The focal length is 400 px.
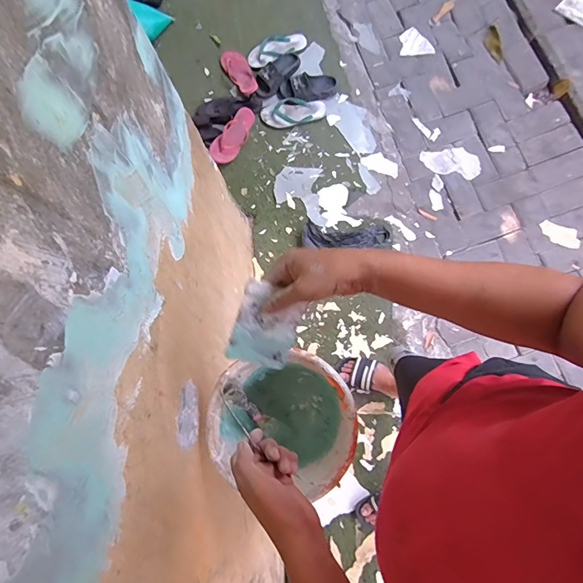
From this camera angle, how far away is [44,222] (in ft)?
1.182

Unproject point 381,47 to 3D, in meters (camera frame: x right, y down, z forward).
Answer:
(0.386, -1.042, 1.715)

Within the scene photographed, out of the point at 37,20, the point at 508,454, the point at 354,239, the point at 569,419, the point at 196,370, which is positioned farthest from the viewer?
the point at 354,239

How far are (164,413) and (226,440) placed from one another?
171 mm

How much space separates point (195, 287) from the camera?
2.500 feet

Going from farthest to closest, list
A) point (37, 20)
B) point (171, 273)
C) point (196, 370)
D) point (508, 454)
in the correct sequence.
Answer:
point (196, 370) > point (171, 273) > point (37, 20) > point (508, 454)

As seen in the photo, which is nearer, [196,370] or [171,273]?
[171,273]

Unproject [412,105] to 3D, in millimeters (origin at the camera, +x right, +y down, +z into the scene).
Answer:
(494, -761, 1638)

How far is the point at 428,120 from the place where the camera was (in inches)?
64.03

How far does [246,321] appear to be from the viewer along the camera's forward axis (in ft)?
1.643

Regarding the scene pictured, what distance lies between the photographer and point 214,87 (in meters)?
1.675

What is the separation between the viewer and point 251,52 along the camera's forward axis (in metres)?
1.717

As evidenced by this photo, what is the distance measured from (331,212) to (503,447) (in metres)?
1.291

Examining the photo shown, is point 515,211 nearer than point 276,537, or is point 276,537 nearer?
point 276,537

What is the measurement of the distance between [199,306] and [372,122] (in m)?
1.210

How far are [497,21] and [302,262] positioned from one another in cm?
182.9

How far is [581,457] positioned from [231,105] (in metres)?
1.664

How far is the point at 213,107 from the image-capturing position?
162.5cm

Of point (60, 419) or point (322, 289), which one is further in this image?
point (322, 289)

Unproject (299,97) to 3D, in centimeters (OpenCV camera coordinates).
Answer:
(3.1, -77.3, 160.0)

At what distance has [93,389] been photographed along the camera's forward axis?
1.315 feet

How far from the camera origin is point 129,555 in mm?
429

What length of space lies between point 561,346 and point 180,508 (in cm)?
53.9
